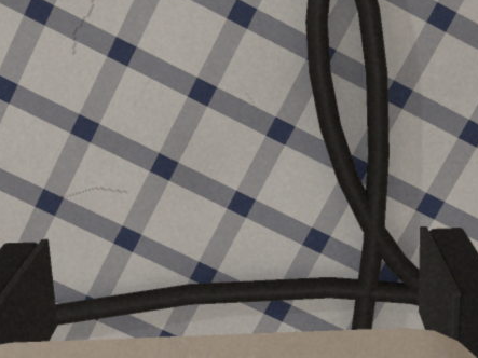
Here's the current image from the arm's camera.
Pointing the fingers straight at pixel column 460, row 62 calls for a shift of 6 centimeters to the right and 4 centimeters up.
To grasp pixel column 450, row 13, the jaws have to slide right.
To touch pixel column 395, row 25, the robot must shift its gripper 4 centimeters to the right, 5 centimeters up and 4 centimeters forward.
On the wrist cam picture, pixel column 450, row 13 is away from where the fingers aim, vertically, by 5 centimeters up.
